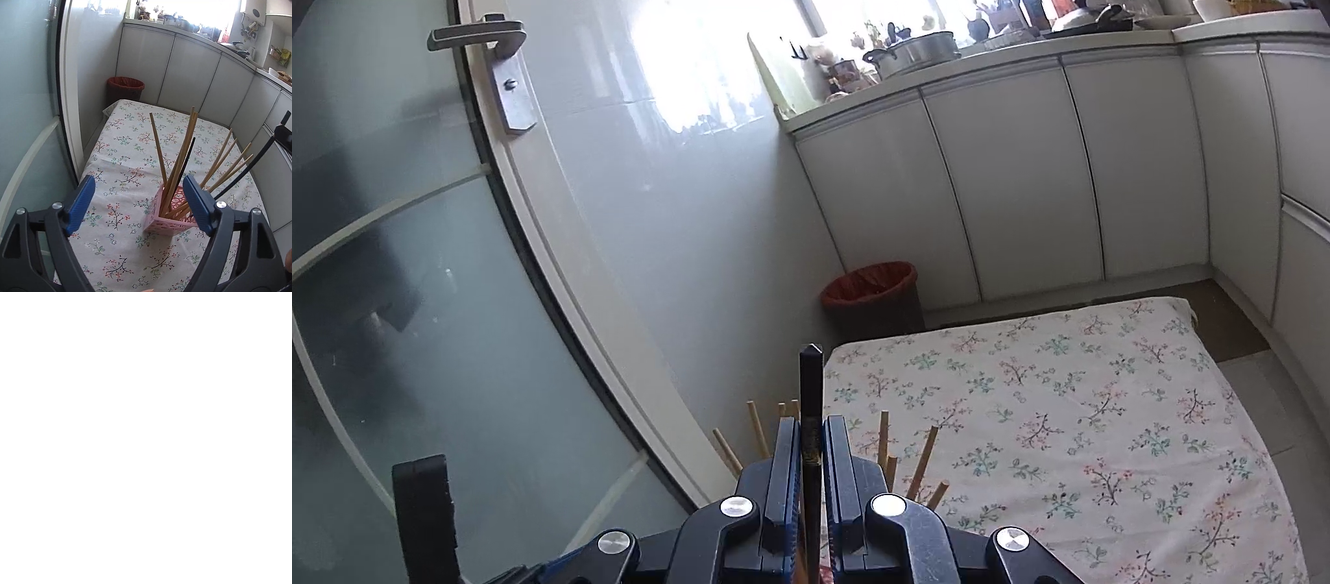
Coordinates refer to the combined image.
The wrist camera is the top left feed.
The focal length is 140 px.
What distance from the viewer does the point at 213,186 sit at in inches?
7.71

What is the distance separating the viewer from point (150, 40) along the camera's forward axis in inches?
31.60

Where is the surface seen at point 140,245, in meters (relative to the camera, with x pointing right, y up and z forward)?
(-0.008, -0.196, 0.221)

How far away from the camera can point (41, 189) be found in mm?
218

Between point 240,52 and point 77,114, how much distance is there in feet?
4.315

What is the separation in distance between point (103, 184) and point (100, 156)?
3.29 inches

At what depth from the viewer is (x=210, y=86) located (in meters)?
1.006

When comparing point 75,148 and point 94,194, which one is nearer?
point 94,194

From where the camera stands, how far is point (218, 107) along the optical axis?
112.8 centimetres

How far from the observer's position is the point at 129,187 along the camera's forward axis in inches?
12.47

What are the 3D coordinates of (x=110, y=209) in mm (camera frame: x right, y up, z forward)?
(-73, -135, 264)

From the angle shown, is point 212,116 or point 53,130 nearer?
point 53,130

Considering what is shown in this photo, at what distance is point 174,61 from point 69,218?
111.8 centimetres

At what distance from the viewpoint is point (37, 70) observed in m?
0.141

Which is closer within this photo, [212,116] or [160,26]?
[160,26]

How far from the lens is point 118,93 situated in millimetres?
832

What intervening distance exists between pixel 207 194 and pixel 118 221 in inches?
8.92

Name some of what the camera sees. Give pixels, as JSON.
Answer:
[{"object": "pink perforated plastic holder", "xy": [168, 217]}]
